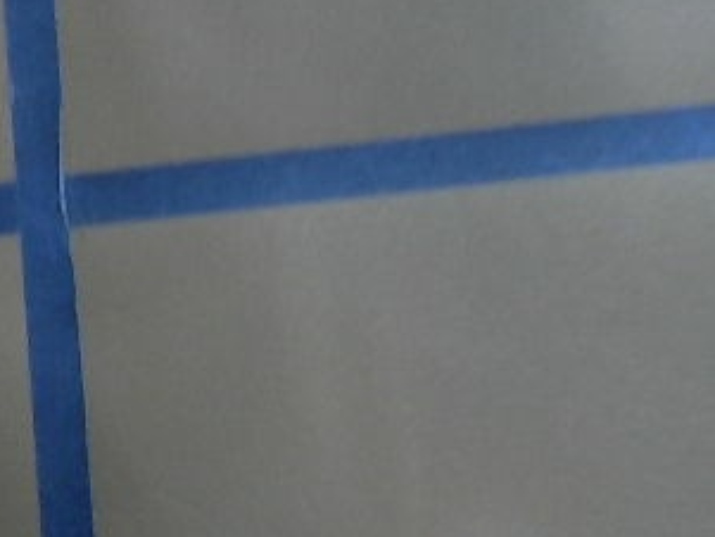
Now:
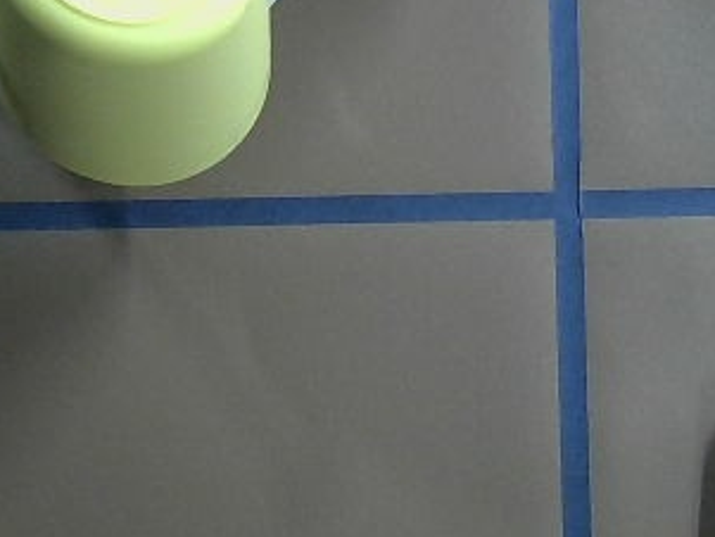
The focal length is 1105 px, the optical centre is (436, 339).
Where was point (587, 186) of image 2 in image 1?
[78, 166]
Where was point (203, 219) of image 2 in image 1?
out of view
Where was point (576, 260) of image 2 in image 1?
[62, 307]
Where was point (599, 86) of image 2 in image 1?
out of view
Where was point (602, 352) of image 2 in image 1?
[120, 482]
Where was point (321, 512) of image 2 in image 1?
out of view
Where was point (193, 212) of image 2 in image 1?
out of view
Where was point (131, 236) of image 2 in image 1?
out of view
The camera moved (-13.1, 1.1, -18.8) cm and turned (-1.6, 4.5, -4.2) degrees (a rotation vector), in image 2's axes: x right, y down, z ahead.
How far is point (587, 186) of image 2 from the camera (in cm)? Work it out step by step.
Same point in image 1: (78, 166)
Lens distortion: small
Without the rotation = (78, 166) rotated by (1.6, -4.5, 4.2) degrees = (-7, 99)
Shift in x = -7 - 587 = -594 px
Pixels from centre = -7 - 436 = -443 px
Depth = (focal length * move right - pixels from centre * move ahead) / shift = (1105 * (-13.1) - (-443) * (-18.8)) / (-594) = (-14475.5 - 8328.4) / (-594) = -22803.9 / (-594) = 38.4 cm
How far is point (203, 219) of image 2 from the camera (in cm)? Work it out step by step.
Same point in image 1: out of view, so can't triangulate
Depth by eye ~ 38.0 cm
